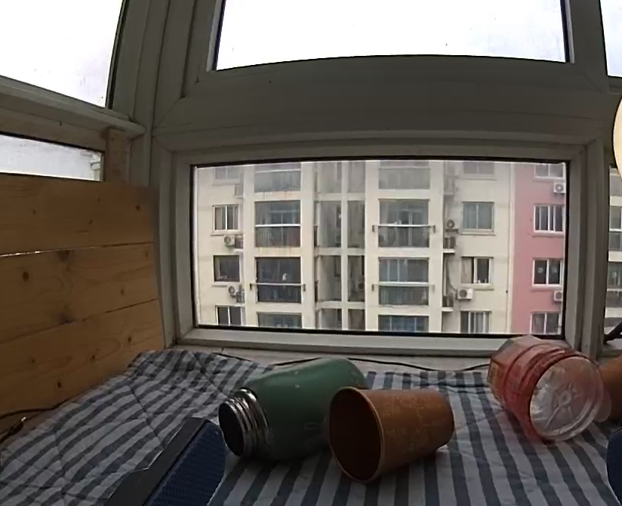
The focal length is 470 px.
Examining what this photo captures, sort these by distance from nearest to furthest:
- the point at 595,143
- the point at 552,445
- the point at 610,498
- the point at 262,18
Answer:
the point at 610,498
the point at 552,445
the point at 595,143
the point at 262,18

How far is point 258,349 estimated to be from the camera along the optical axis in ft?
2.49

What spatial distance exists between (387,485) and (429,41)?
636 millimetres

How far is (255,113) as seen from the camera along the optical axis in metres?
0.72

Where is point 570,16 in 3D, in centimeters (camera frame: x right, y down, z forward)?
(38.4, -39.0, 58.5)

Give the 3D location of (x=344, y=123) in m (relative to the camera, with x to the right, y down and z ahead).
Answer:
(0.045, -0.195, 0.684)

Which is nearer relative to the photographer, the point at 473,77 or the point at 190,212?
the point at 473,77

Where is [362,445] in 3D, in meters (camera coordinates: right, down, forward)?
(0.038, 0.157, 0.356)

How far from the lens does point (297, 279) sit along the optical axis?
2.590ft

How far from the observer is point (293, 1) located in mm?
727

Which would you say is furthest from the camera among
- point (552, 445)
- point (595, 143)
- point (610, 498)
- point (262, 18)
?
point (262, 18)

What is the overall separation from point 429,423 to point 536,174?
50.1 cm

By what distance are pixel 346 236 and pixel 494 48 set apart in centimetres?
38.8

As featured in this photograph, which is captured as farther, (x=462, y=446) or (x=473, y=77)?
(x=473, y=77)

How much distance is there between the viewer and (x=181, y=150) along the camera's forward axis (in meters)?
0.77

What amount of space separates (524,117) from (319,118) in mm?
307

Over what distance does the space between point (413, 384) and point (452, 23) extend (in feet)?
1.81

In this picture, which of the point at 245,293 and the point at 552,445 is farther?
the point at 245,293

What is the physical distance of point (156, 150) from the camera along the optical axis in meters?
0.77

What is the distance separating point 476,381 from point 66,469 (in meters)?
0.45

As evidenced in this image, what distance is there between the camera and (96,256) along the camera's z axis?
615 millimetres

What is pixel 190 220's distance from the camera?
32.26 inches

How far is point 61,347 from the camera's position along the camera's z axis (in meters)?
0.53
